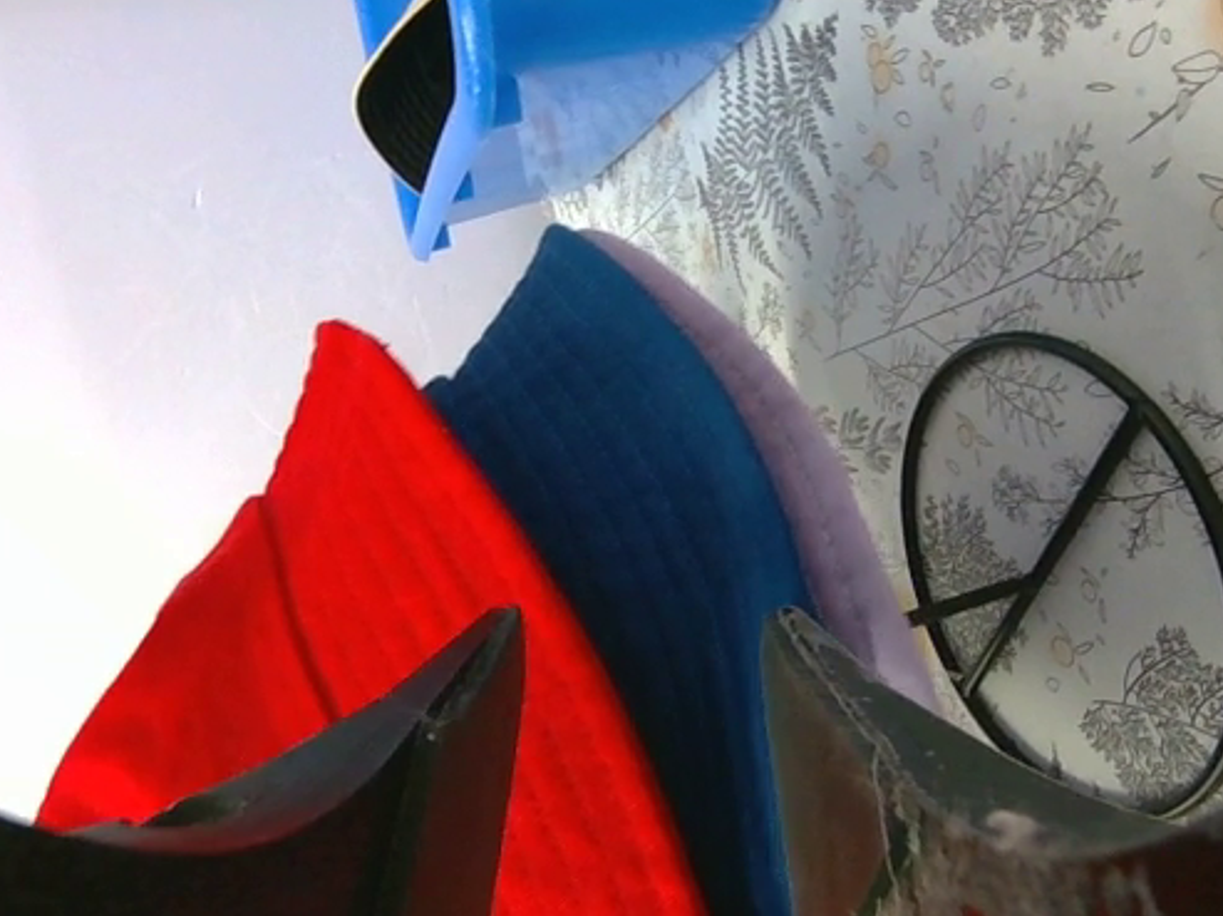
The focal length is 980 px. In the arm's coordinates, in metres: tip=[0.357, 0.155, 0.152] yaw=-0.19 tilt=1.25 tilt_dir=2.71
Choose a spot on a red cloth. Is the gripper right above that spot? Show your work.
Red cloth: at (296, 634)
Where the gripper would land: (860, 560)
Gap right in the image ~ -0.051 m
Gap up in the image ~ -0.035 m
Image right, in the arm's axes = (cos(yaw), sin(yaw)) = (cos(-0.19), sin(-0.19)) = (0.982, -0.189)
Image up, in the arm's axes = (-sin(yaw), cos(yaw)) = (0.189, 0.982)
Move = gap right * image right + gap up * image up = -0.051 * (0.982, -0.189) + (-0.035) * (0.189, 0.982) = (-0.057, -0.025) m
Target = tip + move = (0.357, 0.155) + (-0.057, -0.025) = (0.300, 0.130) m
Length of the move = sqrt((-0.057)**2 + (-0.025)**2) = 0.062 m
Lined up (within 0.02 m)? 0.062 >= 0.02, so no
